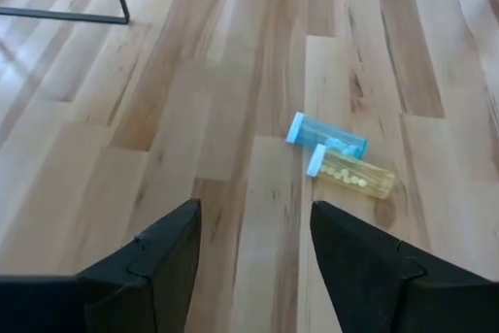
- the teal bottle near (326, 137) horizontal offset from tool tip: right: 2.6 inches
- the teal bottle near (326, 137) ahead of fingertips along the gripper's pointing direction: 6.0 inches
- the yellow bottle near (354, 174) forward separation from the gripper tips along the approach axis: 5.5 inches
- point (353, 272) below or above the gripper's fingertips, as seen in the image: below
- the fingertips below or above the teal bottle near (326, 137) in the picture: below
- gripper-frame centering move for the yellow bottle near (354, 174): right: 3.5 inches and down: 1.6 inches
